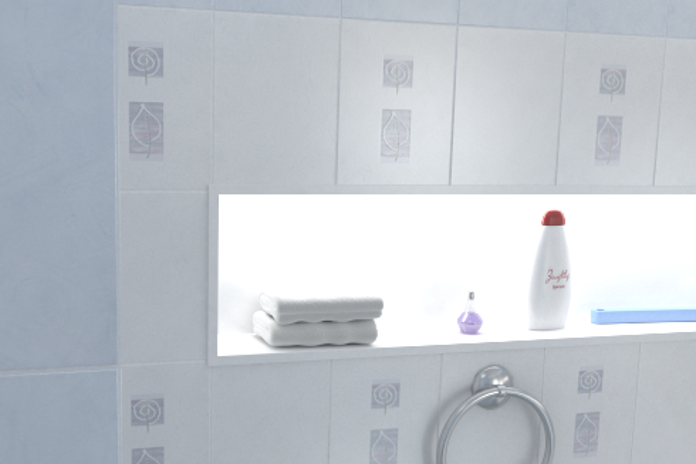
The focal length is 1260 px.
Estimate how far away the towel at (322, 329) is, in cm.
266.0
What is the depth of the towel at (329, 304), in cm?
265.4
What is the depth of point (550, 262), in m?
2.85
